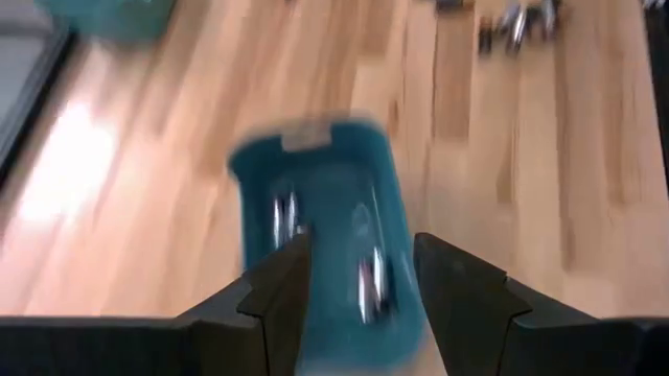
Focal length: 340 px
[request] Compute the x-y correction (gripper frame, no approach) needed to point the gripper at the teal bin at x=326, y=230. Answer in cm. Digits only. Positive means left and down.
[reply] [2.1, 9.7]
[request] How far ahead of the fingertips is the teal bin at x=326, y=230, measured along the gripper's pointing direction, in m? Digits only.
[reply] 0.208
